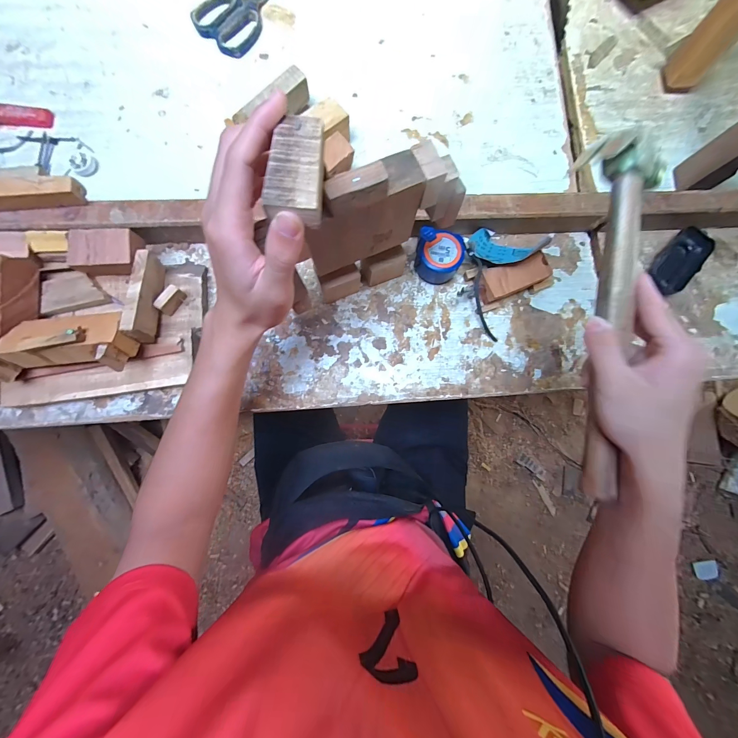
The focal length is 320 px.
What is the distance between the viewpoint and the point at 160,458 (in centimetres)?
31.1

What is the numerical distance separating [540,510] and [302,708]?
46.24 inches

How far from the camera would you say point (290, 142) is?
0.196 meters

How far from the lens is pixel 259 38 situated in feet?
1.556

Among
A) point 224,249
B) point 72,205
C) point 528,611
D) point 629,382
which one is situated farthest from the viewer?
point 528,611

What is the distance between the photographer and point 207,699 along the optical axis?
213mm

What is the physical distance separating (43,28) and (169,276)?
0.422m

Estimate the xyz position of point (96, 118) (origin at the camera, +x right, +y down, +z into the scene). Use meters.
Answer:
(-0.379, -0.348, 0.439)

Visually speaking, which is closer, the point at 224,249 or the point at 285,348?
the point at 224,249

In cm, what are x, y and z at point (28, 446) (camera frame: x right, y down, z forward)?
(-97.1, 22.2, 90.0)

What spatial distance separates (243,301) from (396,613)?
0.336 m

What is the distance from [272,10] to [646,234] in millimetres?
672

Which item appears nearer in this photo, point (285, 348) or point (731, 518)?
point (285, 348)

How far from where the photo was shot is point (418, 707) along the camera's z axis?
0.219 m

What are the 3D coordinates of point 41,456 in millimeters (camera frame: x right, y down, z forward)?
(-957, 255, 923)

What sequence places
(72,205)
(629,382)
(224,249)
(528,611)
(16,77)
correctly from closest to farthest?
(224,249)
(629,382)
(72,205)
(16,77)
(528,611)

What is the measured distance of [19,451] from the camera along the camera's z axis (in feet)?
2.935

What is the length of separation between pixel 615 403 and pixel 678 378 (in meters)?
0.044

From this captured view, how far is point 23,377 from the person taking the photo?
36.4 cm

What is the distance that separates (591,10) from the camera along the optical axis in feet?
1.765

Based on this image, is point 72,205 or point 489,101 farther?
point 489,101

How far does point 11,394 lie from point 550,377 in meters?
0.679

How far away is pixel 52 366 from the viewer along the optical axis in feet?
1.177
